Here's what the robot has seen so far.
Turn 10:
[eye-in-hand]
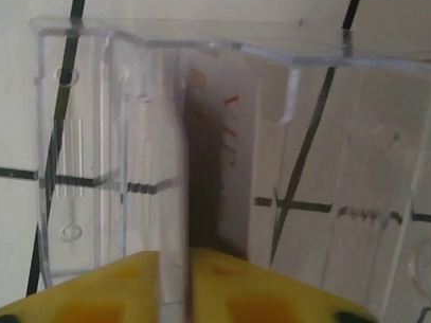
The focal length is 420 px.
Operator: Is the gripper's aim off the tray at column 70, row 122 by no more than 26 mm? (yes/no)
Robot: No
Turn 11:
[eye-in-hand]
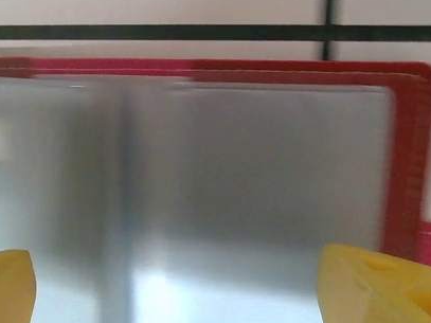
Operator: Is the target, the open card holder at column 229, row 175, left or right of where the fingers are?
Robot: Right
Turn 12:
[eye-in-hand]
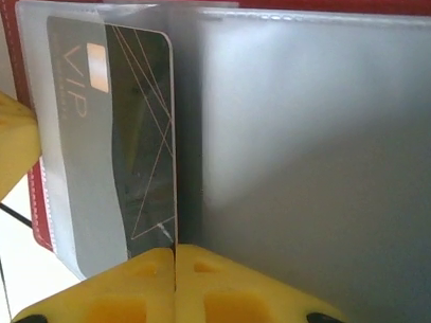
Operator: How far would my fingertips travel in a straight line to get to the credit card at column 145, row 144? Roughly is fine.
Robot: 29 mm
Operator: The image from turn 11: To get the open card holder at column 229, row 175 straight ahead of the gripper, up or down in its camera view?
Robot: Up
